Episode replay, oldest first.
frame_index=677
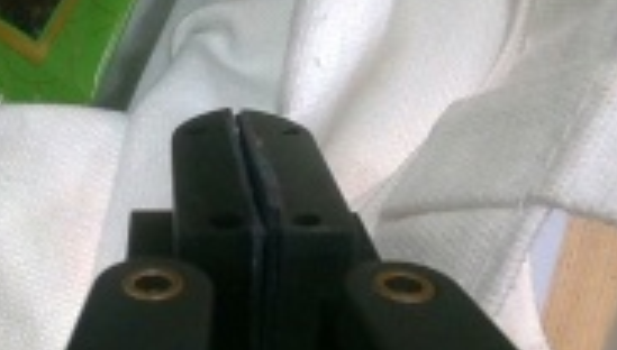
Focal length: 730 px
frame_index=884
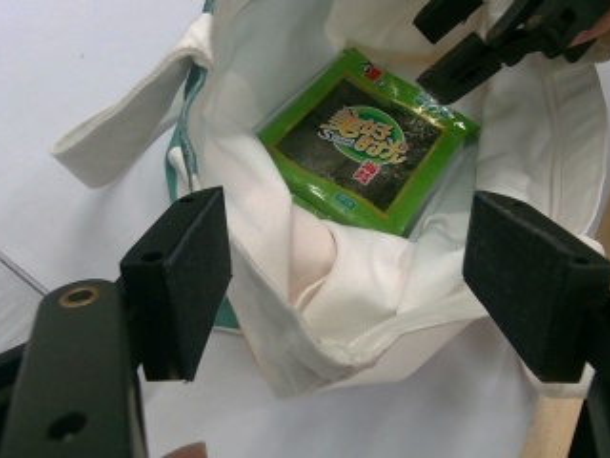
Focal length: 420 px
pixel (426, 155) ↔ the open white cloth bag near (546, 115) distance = 88 mm
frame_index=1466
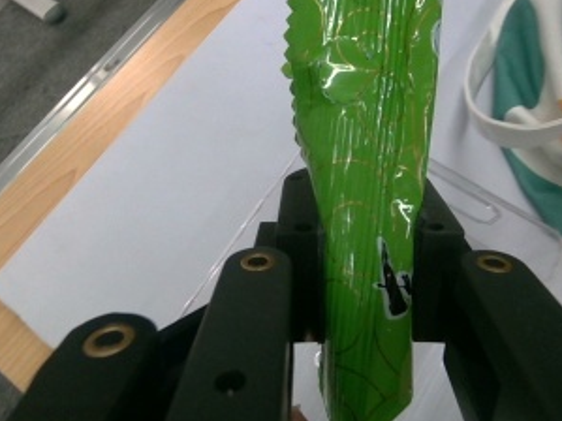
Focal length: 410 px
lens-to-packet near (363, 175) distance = 87 mm
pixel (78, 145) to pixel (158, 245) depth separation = 60 mm
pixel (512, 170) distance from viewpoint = 295 mm
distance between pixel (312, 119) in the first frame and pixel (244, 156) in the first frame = 24 mm
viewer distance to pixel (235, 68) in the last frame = 360 mm
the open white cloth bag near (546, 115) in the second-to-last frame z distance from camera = 270 mm
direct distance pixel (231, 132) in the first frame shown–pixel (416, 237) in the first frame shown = 29 mm
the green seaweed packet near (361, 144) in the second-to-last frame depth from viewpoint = 268 mm
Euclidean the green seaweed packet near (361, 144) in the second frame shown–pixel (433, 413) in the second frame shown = 164 mm
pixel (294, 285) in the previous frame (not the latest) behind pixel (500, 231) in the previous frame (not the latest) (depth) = 94 mm
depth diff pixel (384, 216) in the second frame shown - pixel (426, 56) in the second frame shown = -95 mm
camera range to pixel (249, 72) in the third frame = 357 mm
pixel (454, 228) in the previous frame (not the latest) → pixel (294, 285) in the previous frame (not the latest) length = 104 mm
